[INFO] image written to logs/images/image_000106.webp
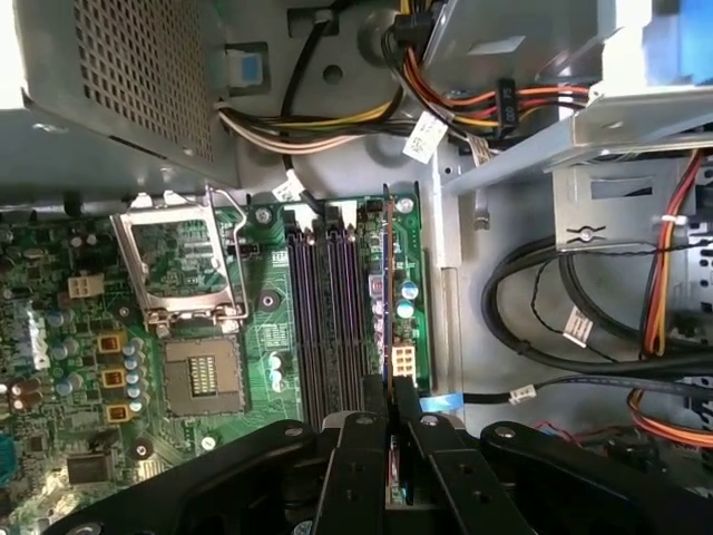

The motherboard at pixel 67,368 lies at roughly 228 millimetres from the camera.
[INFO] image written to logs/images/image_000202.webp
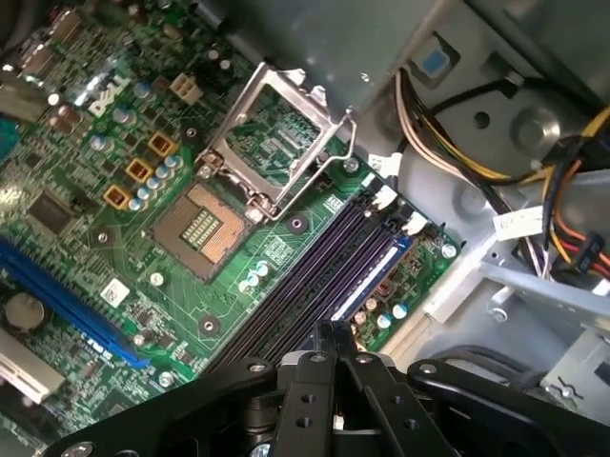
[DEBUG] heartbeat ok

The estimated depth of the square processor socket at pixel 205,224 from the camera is 204 millimetres.
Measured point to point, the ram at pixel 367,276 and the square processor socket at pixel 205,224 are 91 millimetres apart.
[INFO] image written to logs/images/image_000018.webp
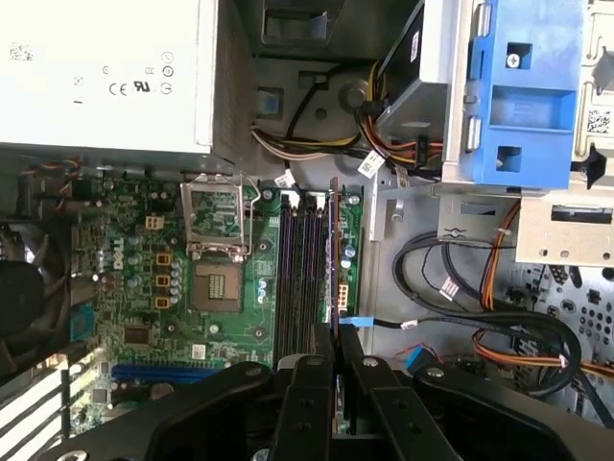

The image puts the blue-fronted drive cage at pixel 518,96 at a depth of 167 millimetres.
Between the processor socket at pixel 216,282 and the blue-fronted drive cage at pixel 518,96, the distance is 250 millimetres.
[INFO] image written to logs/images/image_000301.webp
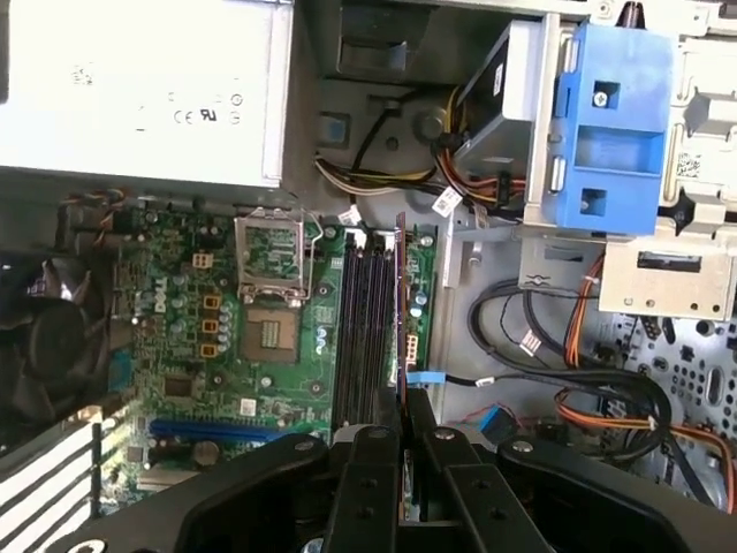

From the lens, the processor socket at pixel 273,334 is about 342 millimetres away.
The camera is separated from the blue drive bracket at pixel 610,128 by 185 millimetres.
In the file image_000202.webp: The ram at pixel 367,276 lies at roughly 200 millimetres from the camera.
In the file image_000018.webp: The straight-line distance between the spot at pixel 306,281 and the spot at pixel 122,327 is 163 millimetres.
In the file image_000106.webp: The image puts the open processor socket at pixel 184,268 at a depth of 224 millimetres.
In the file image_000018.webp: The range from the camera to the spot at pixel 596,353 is 252 millimetres.
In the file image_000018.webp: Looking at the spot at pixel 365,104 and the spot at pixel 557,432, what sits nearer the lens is the spot at pixel 557,432.
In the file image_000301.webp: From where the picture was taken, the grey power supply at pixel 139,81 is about 189 millimetres away.
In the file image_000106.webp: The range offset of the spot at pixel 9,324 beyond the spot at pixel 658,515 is 150 millimetres.
